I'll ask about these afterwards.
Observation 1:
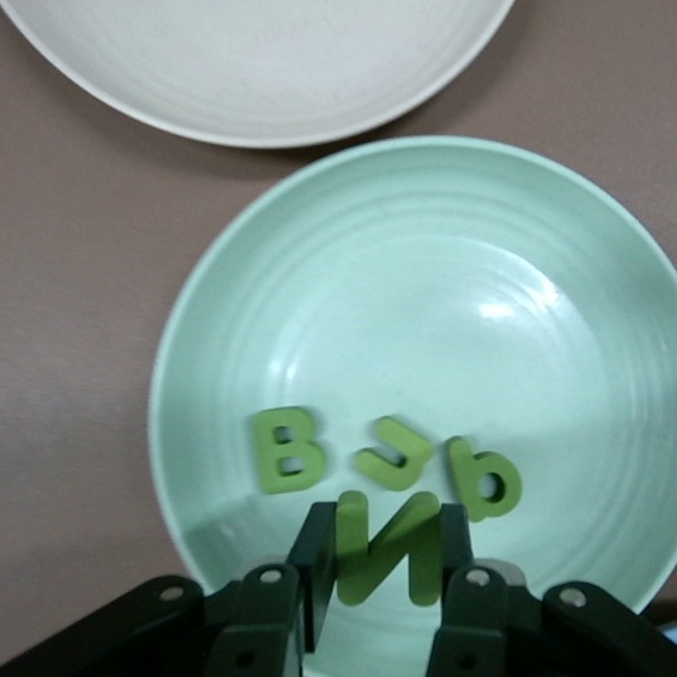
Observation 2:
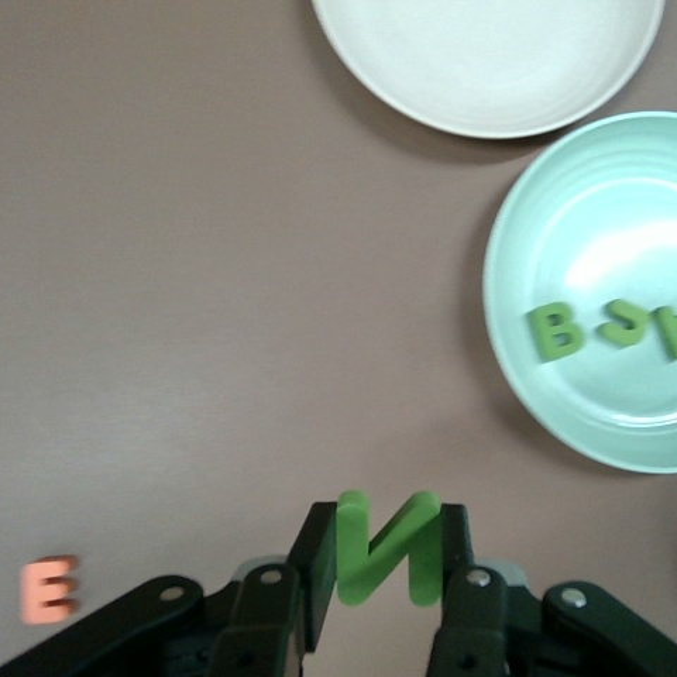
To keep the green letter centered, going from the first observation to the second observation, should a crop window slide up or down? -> up
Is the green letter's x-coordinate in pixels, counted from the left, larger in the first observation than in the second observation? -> no
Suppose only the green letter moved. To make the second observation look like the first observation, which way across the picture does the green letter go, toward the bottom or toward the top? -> toward the bottom
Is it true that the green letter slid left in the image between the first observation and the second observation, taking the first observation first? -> no
